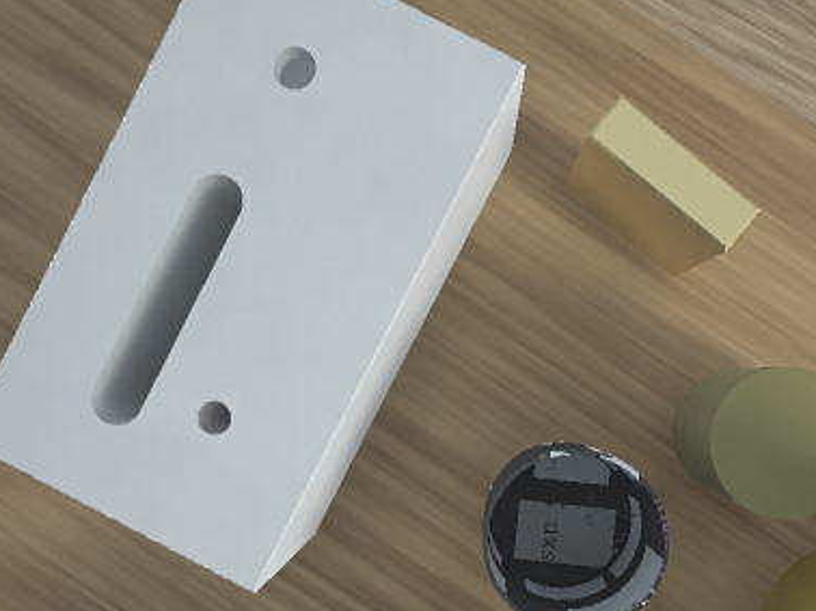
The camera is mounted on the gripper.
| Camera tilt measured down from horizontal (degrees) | 84 |
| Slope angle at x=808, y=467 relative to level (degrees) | 0 |
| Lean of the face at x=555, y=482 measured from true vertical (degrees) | 90 |
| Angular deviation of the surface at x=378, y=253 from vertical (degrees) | 90 |
